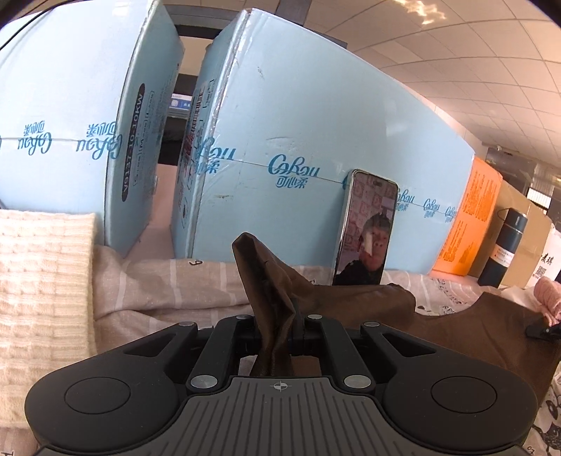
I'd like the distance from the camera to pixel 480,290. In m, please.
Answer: 0.488 m
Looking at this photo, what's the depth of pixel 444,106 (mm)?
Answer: 3861 mm
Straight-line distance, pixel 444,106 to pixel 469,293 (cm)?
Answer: 514.6 cm
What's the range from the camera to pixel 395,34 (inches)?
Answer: 87.0 in
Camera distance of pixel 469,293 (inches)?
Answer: 18.2 in
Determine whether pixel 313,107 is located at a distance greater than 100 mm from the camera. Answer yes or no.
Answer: yes
